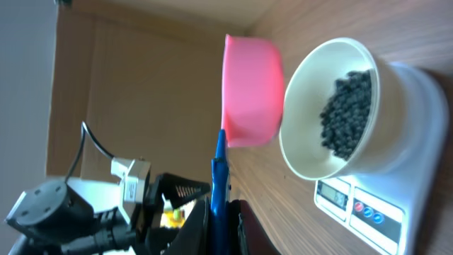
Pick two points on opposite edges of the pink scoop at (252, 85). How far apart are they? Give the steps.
Actual size ~ 6.6 cm
Edge pixels: (252, 145), (253, 38)
Apparent size = sqrt((253 - 252)**2 + (145 - 38)**2) = 107 px
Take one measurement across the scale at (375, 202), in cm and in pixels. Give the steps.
Actual size ~ 19.0 cm
Edge pixels: (354, 234), (442, 94)
Apparent size = sqrt((442 - 354)**2 + (234 - 94)**2) = 165 px
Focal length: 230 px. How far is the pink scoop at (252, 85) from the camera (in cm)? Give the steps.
Distance = focal length * actual size / apparent size = 230 * 6.6 / 107 = 14.2 cm
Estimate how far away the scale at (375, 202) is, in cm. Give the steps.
Distance = focal length * actual size / apparent size = 230 * 19.0 / 165 = 26.5 cm
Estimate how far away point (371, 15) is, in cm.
34.4
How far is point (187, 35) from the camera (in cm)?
95.3
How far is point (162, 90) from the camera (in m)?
0.96
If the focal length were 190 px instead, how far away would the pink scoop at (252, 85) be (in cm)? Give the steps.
Distance = focal length * actual size / apparent size = 190 * 6.6 / 107 = 11.7 cm
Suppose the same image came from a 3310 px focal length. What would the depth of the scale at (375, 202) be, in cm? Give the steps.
Distance = focal length * actual size / apparent size = 3310 * 19.0 / 165 = 381.2 cm
